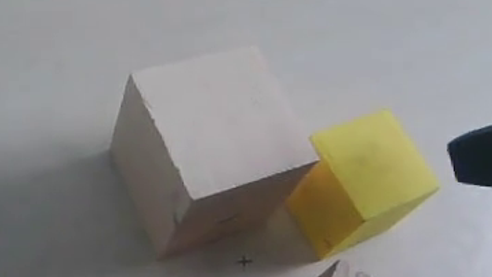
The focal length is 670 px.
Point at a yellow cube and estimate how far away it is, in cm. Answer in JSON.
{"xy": [370, 177], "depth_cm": 38.9}
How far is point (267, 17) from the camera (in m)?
0.505
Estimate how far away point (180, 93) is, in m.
0.358
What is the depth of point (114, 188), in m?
0.416
